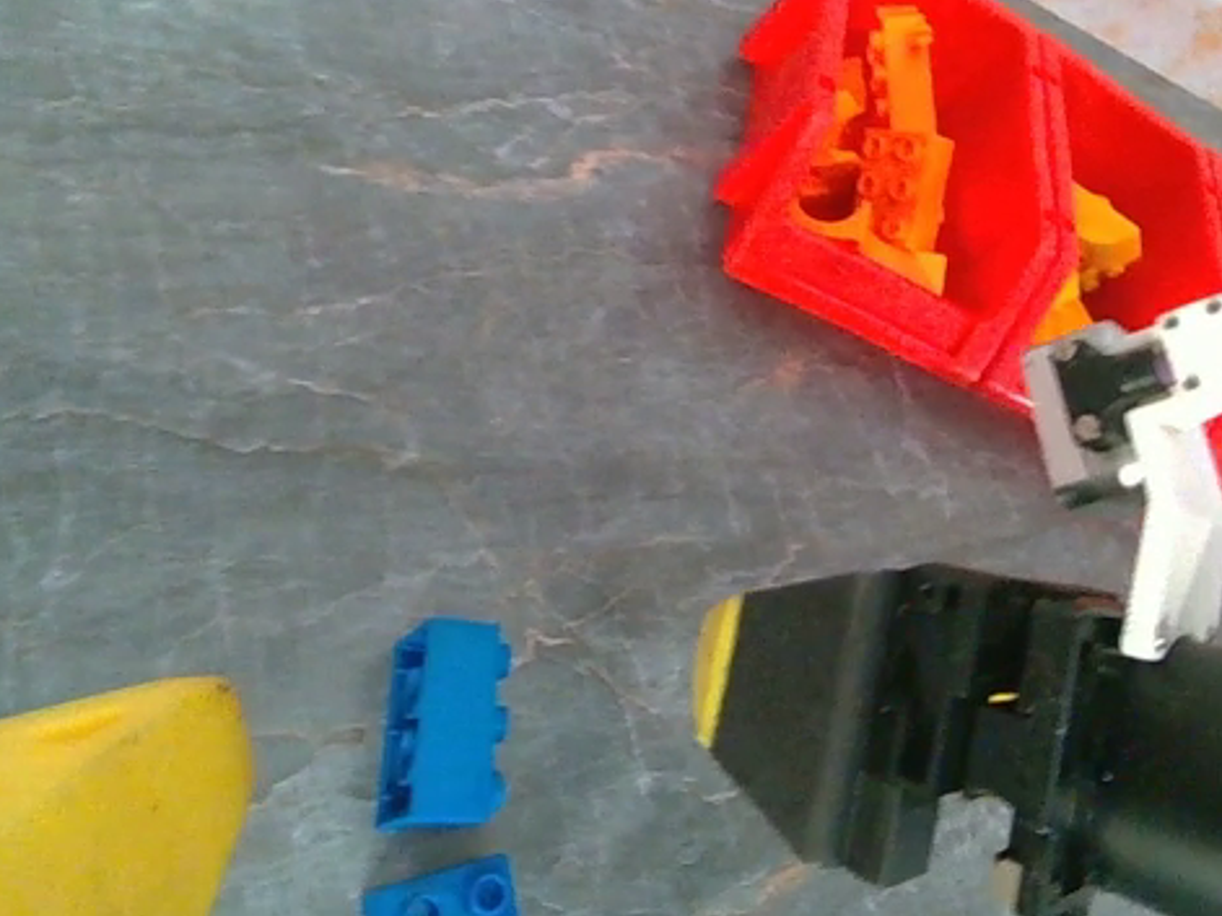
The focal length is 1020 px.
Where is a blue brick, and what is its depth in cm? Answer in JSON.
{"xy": [442, 779], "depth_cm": 24.3}
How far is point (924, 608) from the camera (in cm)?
20.1
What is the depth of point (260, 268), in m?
0.309
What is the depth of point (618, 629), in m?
0.320
